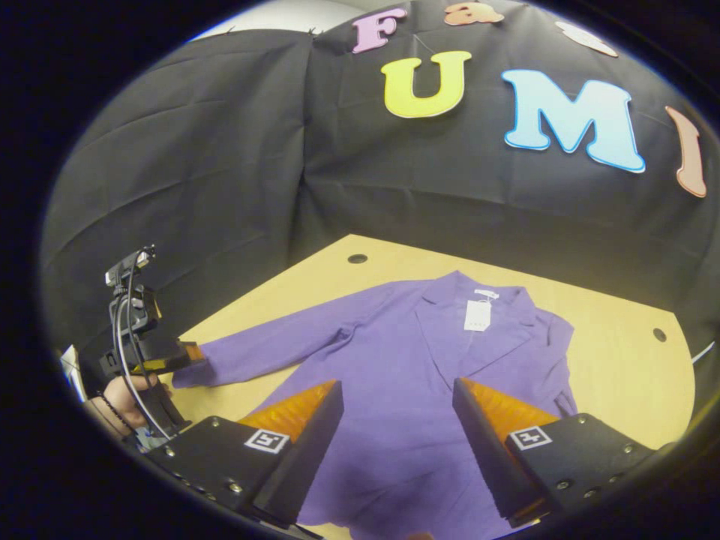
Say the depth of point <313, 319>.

42.3 centimeters, roughly.

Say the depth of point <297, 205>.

103.1 centimeters, roughly.

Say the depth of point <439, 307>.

42.2 centimeters, roughly.

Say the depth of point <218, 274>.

95.6 centimeters, roughly.

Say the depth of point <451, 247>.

64.5 centimeters, roughly.

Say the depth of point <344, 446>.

21.0 centimeters, roughly.

